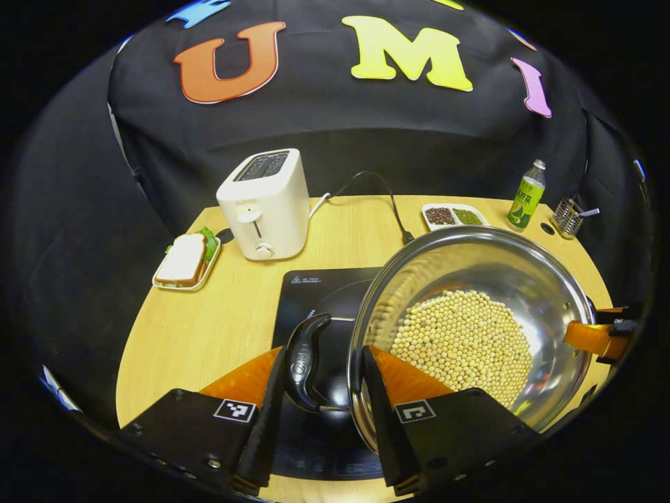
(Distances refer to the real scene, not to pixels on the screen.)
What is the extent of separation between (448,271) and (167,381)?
414 millimetres

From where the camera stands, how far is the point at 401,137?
0.487m

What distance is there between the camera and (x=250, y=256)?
374mm

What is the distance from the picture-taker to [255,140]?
18.53 inches

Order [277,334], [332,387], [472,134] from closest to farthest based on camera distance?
[332,387] < [277,334] < [472,134]

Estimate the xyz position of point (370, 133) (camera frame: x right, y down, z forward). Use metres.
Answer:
(0.091, -0.334, 0.482)

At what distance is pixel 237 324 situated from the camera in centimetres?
29.1

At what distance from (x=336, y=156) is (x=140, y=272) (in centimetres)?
70.9

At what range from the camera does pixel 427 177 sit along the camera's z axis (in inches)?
22.46

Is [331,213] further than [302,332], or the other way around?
[331,213]

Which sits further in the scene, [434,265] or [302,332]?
[434,265]

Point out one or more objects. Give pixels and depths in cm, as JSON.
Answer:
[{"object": "black cooktop", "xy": [313, 290], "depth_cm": 28.5}]

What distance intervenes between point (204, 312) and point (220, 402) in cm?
29.8

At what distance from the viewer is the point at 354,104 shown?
425 mm

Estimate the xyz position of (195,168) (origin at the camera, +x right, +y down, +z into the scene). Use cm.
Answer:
(-38.8, -26.6, 49.4)

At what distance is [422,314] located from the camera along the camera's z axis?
20.3 centimetres

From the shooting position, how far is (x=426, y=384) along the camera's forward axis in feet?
0.267

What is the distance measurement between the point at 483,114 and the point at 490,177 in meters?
0.243
